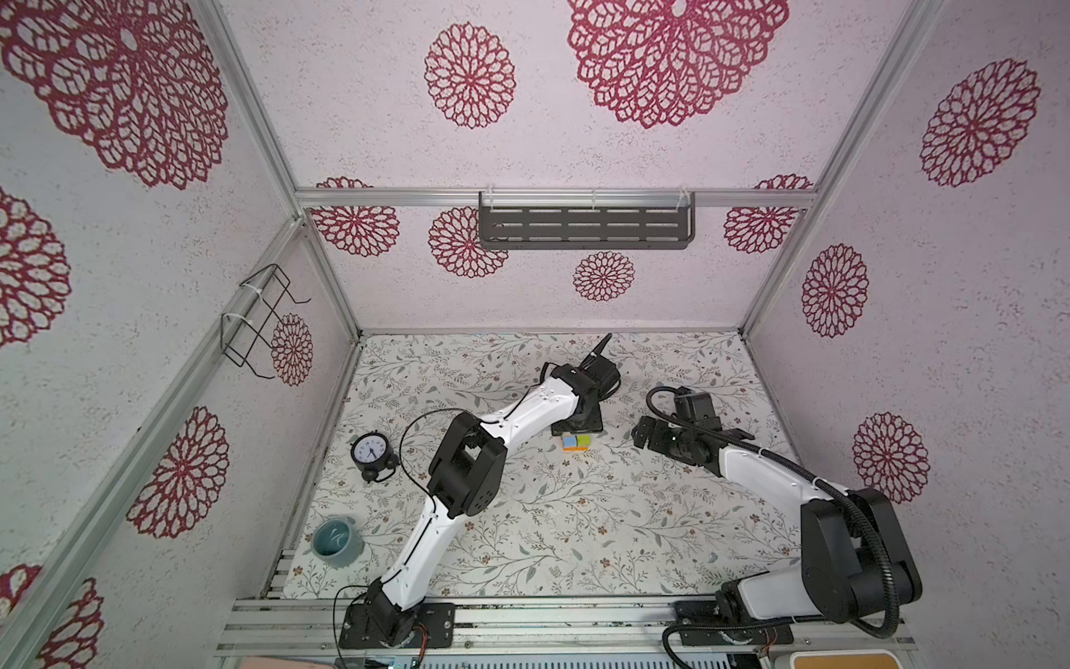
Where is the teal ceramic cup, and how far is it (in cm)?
(334, 539), 84.1 cm
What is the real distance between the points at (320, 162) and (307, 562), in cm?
83.7
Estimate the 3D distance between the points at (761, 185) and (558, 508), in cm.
86.5
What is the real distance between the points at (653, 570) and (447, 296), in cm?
86.1
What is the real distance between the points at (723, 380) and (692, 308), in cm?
24.4
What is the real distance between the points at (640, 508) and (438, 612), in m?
0.453
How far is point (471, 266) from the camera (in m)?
1.115
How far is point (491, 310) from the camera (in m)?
1.242
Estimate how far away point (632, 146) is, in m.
0.882
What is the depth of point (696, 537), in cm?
86.1
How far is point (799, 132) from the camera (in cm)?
86.3
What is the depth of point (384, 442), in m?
0.960
